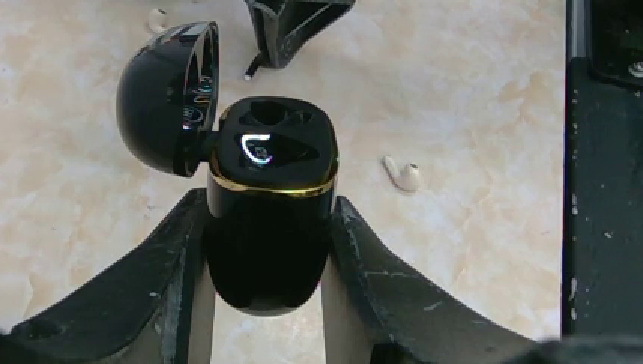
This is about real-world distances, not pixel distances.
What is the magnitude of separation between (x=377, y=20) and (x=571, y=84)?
0.16 m

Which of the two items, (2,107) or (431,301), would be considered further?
(2,107)

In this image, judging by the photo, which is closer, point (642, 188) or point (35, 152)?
point (35, 152)

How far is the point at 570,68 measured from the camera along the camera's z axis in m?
0.54

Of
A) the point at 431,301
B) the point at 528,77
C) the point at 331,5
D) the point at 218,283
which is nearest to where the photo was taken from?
the point at 431,301

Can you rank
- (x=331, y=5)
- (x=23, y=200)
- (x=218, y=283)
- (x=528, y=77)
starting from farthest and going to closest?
(x=528, y=77) → (x=331, y=5) → (x=23, y=200) → (x=218, y=283)

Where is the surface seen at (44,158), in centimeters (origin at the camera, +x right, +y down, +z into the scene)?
(-18.5, -1.6, 41.9)

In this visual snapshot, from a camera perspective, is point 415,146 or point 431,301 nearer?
point 431,301

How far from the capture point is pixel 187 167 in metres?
0.11

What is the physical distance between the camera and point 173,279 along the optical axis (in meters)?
0.10

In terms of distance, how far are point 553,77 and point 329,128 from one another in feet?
1.49

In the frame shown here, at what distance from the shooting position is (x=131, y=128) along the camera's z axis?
0.10 m

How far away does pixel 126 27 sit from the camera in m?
0.49

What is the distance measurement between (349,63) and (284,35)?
76 mm

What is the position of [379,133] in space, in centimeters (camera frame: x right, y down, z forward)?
(4.1, -3.6, 47.3)

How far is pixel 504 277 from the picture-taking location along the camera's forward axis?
427 millimetres

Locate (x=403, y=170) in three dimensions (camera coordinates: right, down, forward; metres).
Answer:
(0.055, -0.009, 0.451)

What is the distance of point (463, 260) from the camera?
1.409ft

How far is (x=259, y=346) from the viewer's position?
379 mm

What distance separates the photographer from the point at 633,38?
0.55 meters

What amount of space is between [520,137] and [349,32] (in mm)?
155

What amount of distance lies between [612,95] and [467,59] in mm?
114

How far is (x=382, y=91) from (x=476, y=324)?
42.4 centimetres
